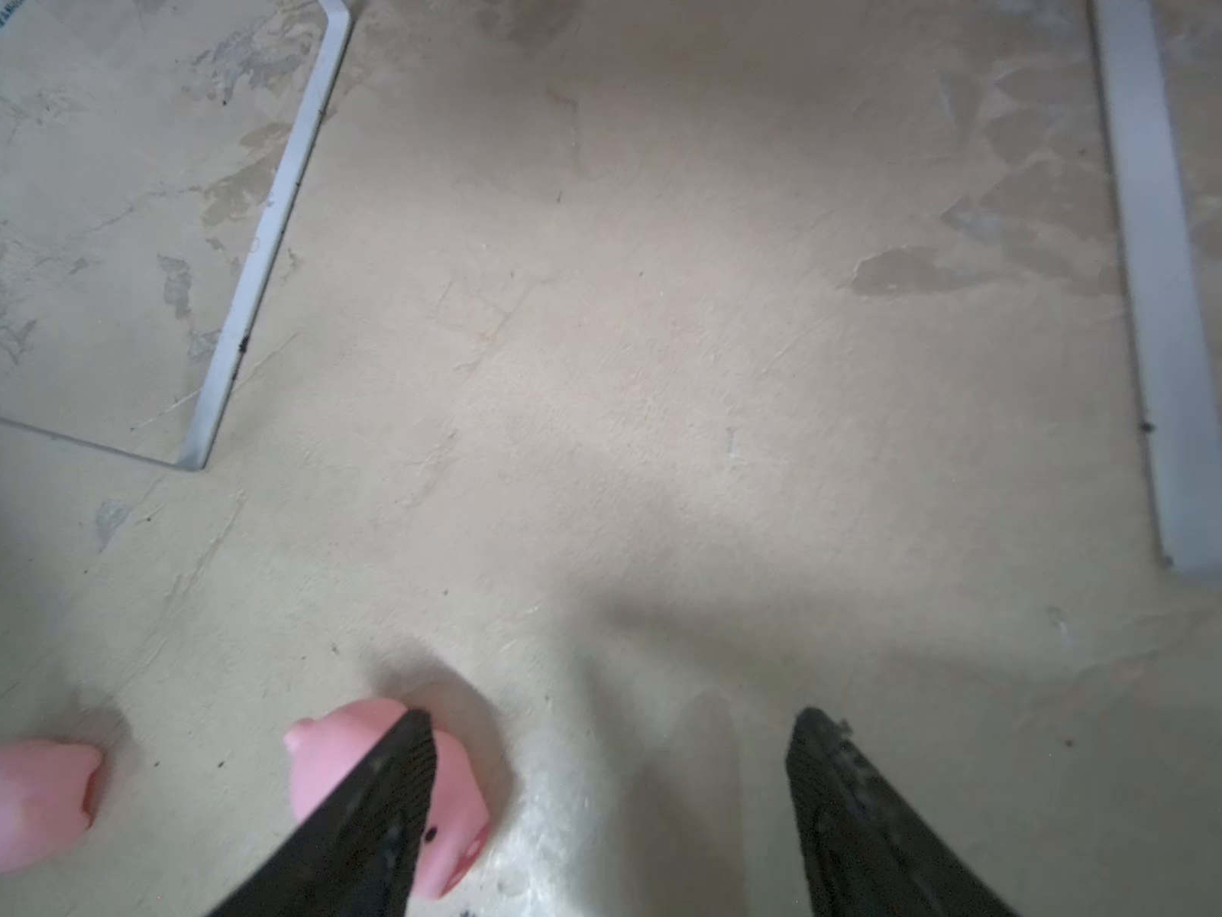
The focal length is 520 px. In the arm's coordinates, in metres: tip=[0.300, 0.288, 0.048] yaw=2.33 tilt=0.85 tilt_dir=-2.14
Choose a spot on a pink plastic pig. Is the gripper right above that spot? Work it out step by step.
Pink plastic pig: at (328, 743)
Going straight down, the gripper lands at: (644, 724)
Error right in the image ≈ -0.080 m
Error up in the image ≈ -0.004 m
Image right, in the arm's axes = (cos(yaw), sin(yaw)) = (cos(2.33), sin(2.33)) = (-0.688, 0.725)
Image up, in the arm's axes = (-sin(yaw), cos(yaw)) = (-0.725, -0.688)
Move = error right · image right + error up · image up = -0.080 · (-0.688, 0.725) + (-0.004) · (-0.725, -0.688) = (0.058, -0.055) m
Goal = tip + move = (0.300, 0.288) + (0.058, -0.055) = (0.358, 0.233) m
Distance to move = √(0.058² + (-0.055)²) = 0.080 m
Lined up (within 0.02 m)? 0.080 ≥ 0.02, so no
